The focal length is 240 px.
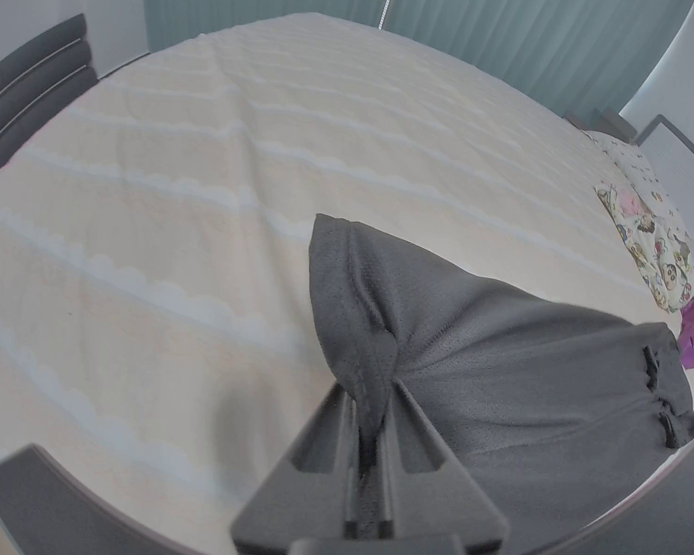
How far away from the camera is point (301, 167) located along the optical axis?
17.8 centimetres

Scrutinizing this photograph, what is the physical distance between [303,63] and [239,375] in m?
0.431

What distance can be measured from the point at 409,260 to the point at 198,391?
13.7 cm

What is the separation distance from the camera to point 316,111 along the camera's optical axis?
224mm

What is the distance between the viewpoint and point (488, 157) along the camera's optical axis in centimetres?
26.7

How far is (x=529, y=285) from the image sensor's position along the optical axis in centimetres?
17.6

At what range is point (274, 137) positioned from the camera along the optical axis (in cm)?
18.9

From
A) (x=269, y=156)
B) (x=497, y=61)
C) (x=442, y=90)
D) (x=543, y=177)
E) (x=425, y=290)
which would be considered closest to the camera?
(x=425, y=290)

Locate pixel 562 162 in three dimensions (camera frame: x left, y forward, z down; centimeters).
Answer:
(-47.6, 37.8, -24.6)

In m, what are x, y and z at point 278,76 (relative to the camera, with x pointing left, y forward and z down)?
(0.098, 0.257, -0.269)

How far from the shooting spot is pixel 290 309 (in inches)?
4.94

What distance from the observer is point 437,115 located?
0.292 m

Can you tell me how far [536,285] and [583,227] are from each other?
223mm

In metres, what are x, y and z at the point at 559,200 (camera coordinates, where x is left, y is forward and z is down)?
(-0.321, 0.274, -0.110)

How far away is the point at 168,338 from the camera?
10.5cm

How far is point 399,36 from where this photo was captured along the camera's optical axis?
700 millimetres

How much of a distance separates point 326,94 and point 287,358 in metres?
0.297

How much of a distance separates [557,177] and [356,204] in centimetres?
41.8

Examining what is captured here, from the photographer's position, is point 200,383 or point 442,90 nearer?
point 200,383

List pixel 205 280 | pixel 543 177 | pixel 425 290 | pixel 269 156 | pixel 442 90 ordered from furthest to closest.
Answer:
pixel 442 90
pixel 543 177
pixel 269 156
pixel 425 290
pixel 205 280

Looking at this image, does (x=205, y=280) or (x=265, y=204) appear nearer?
(x=205, y=280)

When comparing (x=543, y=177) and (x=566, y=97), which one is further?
(x=566, y=97)

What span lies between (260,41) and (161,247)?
19.98 inches
